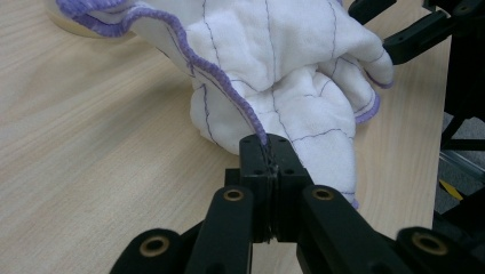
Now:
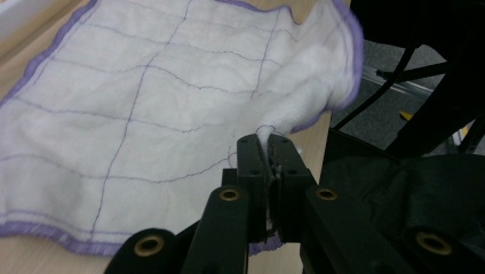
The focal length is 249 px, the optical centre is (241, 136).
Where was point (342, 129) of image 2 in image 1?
hidden
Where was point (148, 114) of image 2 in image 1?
hidden
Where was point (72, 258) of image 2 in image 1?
hidden
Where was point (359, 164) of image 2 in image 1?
hidden
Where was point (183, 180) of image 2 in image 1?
hidden
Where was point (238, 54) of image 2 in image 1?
hidden
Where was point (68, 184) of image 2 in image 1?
[180, 167]
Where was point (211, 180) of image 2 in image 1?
hidden
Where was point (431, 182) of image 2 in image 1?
out of view
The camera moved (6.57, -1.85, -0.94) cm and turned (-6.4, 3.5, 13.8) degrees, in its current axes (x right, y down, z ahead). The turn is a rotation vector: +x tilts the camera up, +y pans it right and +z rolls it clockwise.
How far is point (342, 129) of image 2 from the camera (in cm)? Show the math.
Match in image 1: hidden, so can't triangulate
Depth ≈ 95.4 cm
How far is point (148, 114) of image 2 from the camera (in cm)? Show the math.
Match in image 1: hidden, so can't triangulate
Depth ≈ 18.2 cm
